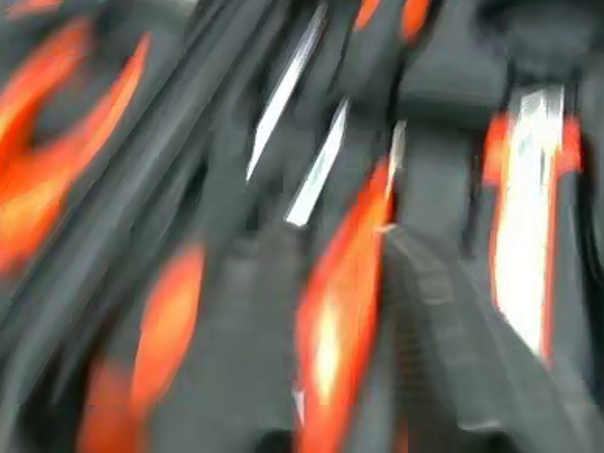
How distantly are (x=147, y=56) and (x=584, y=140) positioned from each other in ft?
0.465

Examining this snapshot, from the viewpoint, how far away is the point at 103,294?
149 millimetres

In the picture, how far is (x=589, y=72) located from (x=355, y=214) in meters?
0.101

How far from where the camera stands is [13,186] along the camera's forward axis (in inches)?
6.63

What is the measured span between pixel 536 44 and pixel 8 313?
18.6 centimetres

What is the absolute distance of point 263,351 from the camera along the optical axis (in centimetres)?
6.5

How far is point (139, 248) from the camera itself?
6.23 inches

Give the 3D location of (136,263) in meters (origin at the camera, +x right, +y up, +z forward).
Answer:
(-0.042, -0.010, 0.155)

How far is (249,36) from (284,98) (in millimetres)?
32

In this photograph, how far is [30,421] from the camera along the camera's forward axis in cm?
13.0

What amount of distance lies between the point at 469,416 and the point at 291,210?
0.386 feet

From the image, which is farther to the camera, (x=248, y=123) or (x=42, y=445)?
(x=248, y=123)

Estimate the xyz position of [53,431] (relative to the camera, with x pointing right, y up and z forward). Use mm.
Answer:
(-54, -45, 130)

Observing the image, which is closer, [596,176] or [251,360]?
[251,360]

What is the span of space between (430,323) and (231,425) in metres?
0.025

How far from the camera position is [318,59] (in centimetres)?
21.2

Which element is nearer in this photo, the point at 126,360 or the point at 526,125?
the point at 126,360

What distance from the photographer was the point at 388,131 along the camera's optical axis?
19.2 centimetres

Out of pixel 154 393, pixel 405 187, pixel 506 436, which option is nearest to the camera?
pixel 506 436

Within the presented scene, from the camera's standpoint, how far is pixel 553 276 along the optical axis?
15.4 centimetres

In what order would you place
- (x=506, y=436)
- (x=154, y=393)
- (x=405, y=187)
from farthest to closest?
(x=405, y=187) > (x=154, y=393) > (x=506, y=436)

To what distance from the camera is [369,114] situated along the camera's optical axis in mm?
196

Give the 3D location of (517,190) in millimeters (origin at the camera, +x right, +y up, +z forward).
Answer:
(61, 10, 173)
